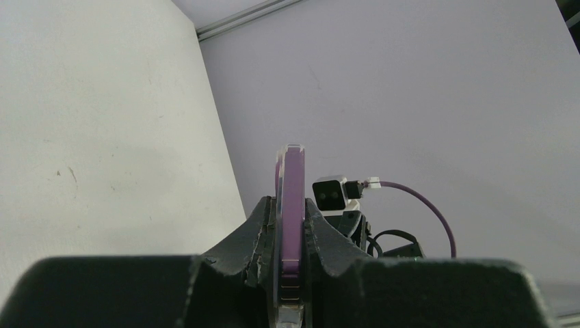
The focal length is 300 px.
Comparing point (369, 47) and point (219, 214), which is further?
point (369, 47)

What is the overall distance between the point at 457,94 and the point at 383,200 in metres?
0.326

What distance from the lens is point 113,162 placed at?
389 mm

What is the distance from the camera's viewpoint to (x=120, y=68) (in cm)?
45.8

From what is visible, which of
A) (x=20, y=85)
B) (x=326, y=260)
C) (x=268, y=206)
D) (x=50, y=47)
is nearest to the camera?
(x=326, y=260)

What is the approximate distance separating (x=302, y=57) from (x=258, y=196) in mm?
407

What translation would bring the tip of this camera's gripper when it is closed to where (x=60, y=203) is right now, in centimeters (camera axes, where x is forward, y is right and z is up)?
(15.2, -23.8, -2.0)

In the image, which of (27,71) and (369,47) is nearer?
(27,71)

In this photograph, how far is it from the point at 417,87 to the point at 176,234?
661 millimetres

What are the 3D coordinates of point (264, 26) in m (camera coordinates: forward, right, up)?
(0.845, -0.084, 0.400)

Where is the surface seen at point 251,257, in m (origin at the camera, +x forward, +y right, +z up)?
(0.074, -0.011, -0.023)

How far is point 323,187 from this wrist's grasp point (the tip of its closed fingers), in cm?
23.9

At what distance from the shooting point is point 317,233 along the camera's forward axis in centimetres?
9.5

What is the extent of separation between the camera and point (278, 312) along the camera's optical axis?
10.2cm

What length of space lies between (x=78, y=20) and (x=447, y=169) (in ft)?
2.594

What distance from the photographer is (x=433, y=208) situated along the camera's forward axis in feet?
2.441

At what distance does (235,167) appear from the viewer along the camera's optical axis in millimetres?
849

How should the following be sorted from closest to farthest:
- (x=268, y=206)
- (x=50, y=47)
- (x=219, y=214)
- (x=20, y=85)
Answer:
(x=268, y=206)
(x=20, y=85)
(x=50, y=47)
(x=219, y=214)

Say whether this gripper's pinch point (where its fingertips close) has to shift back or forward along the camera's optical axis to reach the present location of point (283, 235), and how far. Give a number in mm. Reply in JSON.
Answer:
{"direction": "back", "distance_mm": 46}

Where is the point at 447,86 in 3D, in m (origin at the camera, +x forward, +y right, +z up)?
(0.748, 0.391, 0.203)

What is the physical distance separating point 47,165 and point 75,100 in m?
0.099

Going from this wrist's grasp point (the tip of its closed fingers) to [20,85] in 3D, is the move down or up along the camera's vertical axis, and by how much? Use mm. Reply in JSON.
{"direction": "up", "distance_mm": 101}

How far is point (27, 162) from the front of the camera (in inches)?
11.06

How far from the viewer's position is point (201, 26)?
849 millimetres

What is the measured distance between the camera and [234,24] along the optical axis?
84.1cm

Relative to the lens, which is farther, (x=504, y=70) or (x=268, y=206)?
(x=504, y=70)

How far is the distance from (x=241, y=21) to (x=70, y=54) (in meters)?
0.559
